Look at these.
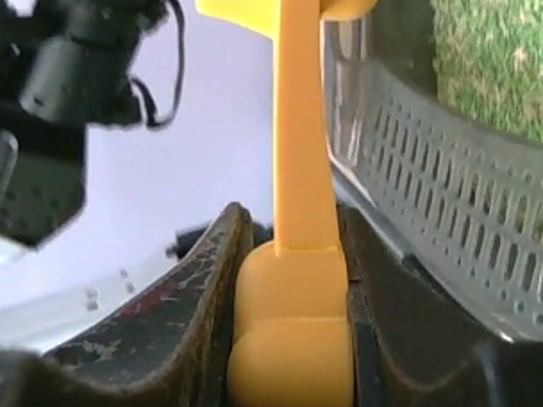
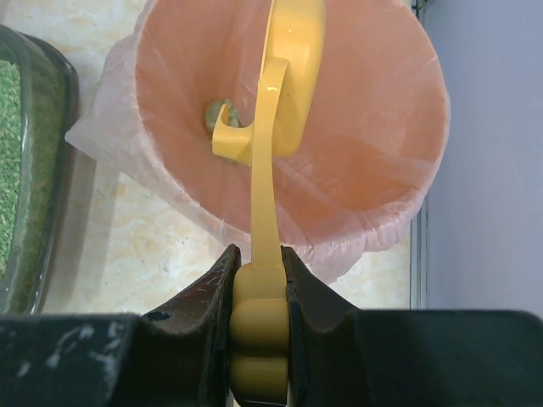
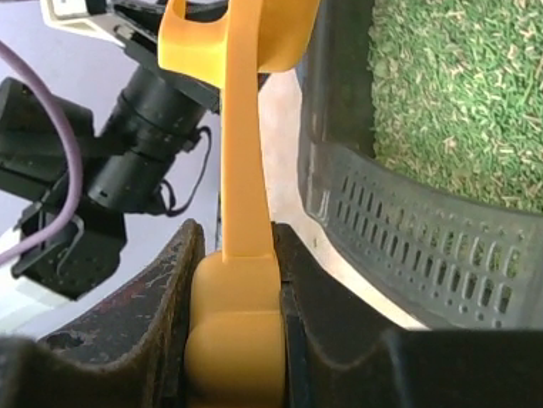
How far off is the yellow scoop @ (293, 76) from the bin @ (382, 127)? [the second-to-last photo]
6.2 inches
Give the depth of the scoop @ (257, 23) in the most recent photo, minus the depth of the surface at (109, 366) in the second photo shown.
4.6 inches
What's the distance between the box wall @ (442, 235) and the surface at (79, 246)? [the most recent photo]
9.9 inches
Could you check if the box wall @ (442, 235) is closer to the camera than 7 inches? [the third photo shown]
nope
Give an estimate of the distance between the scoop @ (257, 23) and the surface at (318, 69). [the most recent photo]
9.3 inches
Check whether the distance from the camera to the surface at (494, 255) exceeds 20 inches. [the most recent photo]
nope
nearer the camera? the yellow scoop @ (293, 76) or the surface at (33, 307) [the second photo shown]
the yellow scoop @ (293, 76)
